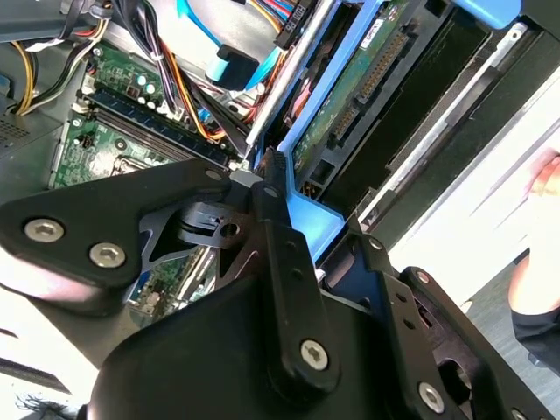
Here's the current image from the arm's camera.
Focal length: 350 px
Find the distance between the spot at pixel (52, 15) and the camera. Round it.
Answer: About 9 inches
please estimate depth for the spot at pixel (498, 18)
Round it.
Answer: About 5 inches
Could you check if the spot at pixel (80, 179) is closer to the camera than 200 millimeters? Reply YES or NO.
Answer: NO
